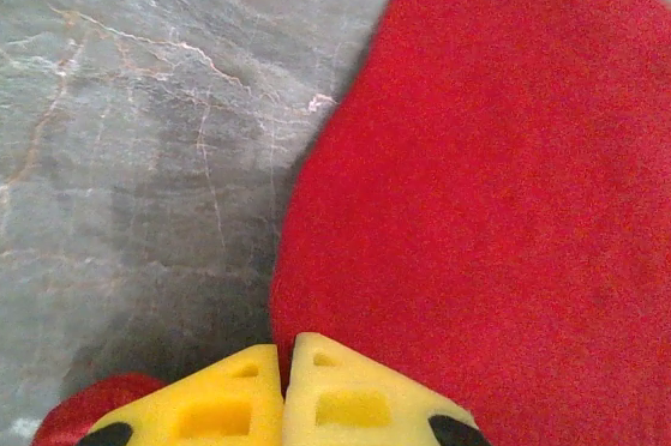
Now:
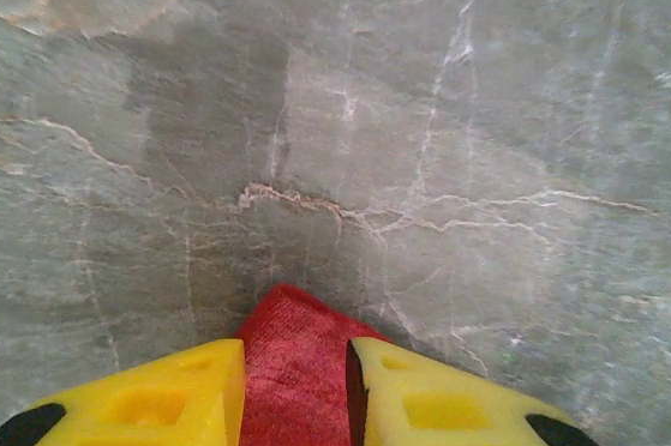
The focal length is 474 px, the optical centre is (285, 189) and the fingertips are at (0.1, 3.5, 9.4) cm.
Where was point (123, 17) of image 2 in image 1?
out of view
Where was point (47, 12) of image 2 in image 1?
out of view
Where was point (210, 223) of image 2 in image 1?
[289, 121]
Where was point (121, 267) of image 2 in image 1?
[227, 151]
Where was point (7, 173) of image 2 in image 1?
[156, 79]
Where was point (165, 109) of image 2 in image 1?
[262, 39]
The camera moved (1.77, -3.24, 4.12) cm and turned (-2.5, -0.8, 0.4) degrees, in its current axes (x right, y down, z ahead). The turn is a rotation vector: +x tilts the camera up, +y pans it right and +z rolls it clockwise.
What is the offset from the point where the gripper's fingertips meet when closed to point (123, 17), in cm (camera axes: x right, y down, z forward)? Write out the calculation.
In image 1: out of view, so can't triangulate
Estimated depth ~ 8.4 cm
Right of the camera = (x - centre x) * depth / focal length = (123 - 285) * 8.4 / 474 = -2.9 cm
Down from the camera = (y - centre y) * depth / focal length = (17 - 189) * 8.4 / 474 = -3.0 cm
From the fingertips = (right, down, depth) - fingertips = (-2.9, -3.0, 8.4) - (0.1, 3.5, 9.4) = (-3.0, -6.5, -1.0) cm
Would the fingertips close on that exact spot? no
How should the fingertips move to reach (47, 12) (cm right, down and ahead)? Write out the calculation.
In image 1: out of view, so can't triangulate
Estimated depth ~ 8.2 cm
Right of the camera = (x - centre x) * depth / focal length = (47 - 285) * 8.2 / 474 = -4.1 cm
Down from the camera = (y - centre y) * depth / focal length = (12 - 189) * 8.2 / 474 = -3.1 cm
From the fingertips = (right, down, depth) - fingertips = (-4.1, -3.1, 8.2) - (0.1, 3.5, 9.4) = (-4.2, -6.6, -1.2) cm
Would the fingertips close on that exact spot? no
